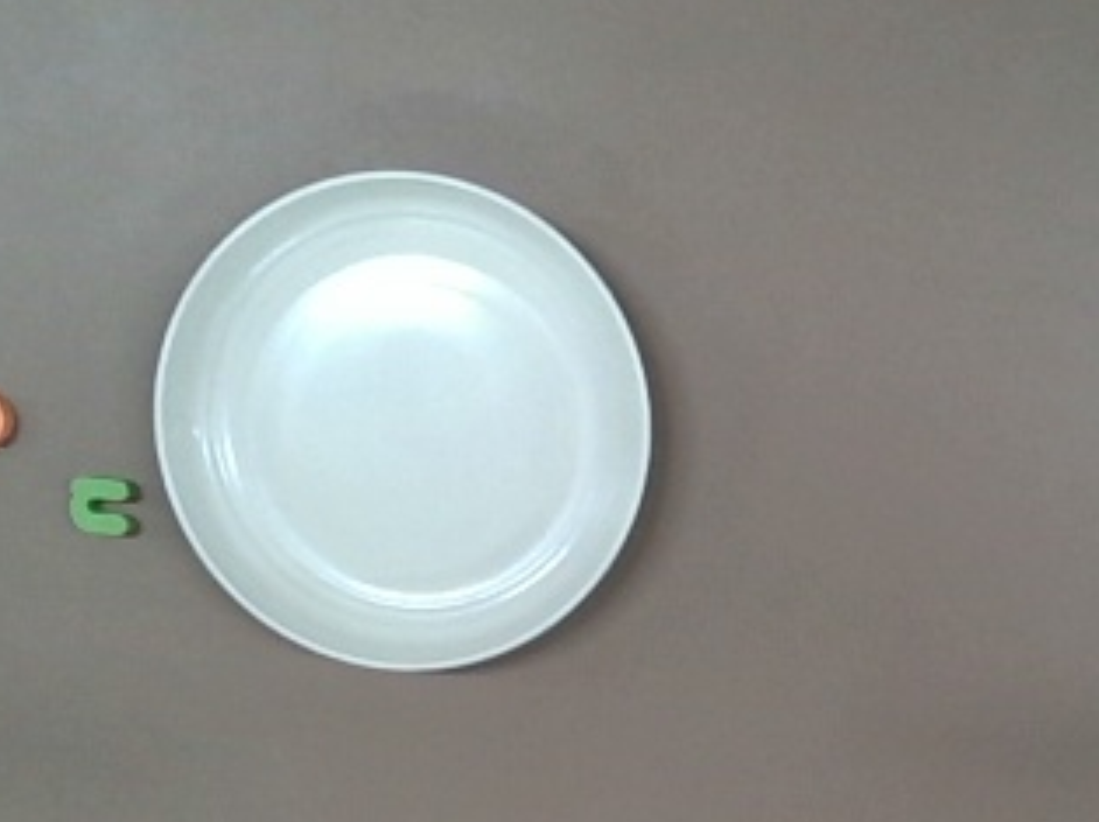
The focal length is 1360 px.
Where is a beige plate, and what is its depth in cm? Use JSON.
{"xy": [407, 417], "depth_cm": 56.0}
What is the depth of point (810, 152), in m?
0.546
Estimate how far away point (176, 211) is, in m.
0.549
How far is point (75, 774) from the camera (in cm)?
59.1
